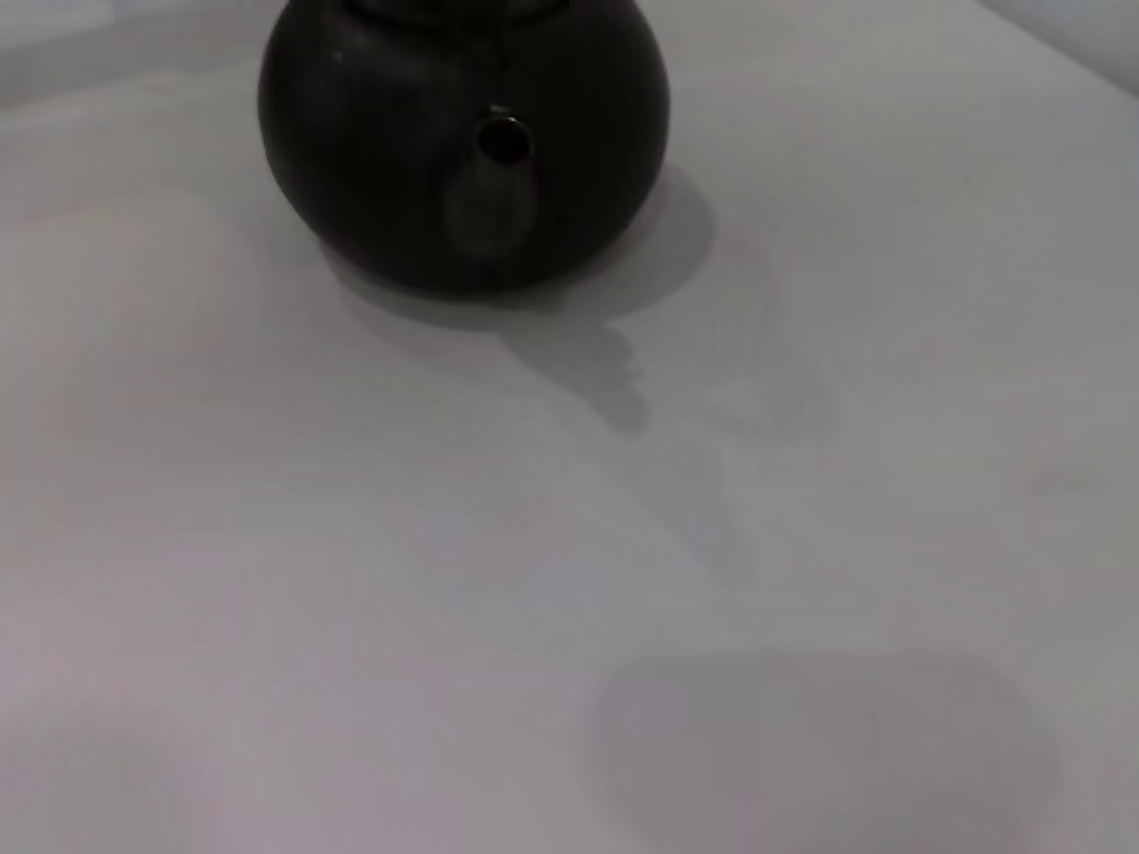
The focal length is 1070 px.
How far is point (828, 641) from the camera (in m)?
0.261
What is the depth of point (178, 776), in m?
0.236
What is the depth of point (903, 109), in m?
0.450
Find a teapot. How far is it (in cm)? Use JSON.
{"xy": [472, 173], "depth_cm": 27.7}
